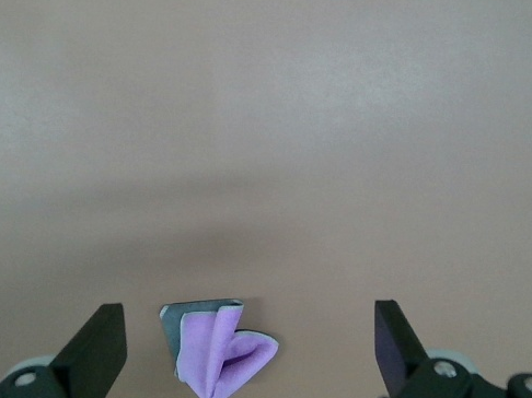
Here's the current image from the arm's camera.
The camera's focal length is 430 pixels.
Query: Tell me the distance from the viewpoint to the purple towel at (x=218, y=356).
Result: 557 mm
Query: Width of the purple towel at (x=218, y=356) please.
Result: 139 mm
